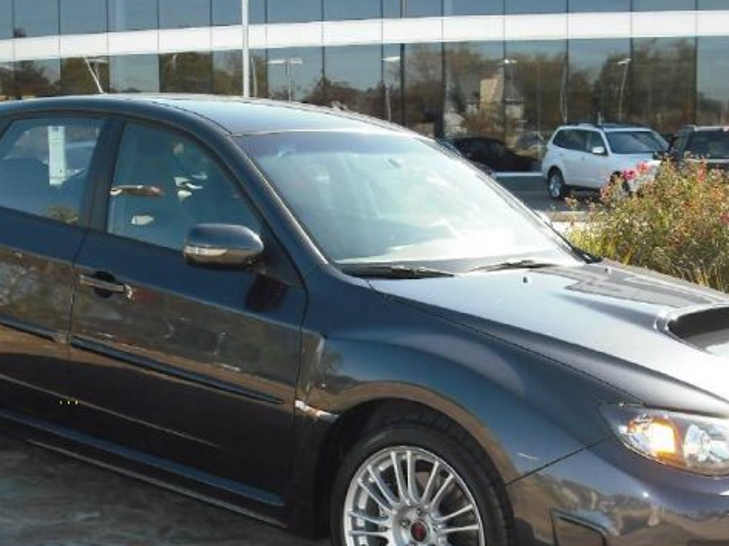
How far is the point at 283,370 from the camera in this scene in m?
4.14

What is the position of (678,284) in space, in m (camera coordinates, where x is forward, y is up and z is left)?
(4.88, -0.05, -1.27)

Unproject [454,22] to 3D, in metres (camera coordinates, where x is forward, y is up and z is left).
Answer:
(31.19, 6.39, -2.30)

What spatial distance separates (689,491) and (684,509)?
57 millimetres

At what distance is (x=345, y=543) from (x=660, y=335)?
1.24 metres

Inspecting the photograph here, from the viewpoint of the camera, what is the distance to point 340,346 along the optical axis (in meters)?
4.01

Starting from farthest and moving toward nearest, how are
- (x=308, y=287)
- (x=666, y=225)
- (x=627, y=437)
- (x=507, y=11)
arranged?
1. (x=507, y=11)
2. (x=666, y=225)
3. (x=308, y=287)
4. (x=627, y=437)

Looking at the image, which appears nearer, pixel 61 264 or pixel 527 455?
pixel 527 455

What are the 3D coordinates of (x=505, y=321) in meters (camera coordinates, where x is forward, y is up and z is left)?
(3.87, -0.16, -0.45)

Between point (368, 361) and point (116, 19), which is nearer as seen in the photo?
point (368, 361)

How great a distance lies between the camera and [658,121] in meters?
30.6

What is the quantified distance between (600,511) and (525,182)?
27827 millimetres

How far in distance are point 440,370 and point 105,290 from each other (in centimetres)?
157

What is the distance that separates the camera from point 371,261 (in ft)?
14.2

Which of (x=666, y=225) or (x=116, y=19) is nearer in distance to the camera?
(x=666, y=225)

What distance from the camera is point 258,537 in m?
4.89

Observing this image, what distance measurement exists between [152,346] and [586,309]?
1599 mm

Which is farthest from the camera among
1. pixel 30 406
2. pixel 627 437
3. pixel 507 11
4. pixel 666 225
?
pixel 507 11

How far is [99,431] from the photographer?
187 inches

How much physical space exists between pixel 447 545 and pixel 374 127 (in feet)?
6.92

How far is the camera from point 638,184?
10.1m

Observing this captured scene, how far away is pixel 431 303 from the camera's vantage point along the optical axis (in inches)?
157

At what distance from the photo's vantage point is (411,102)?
31600mm
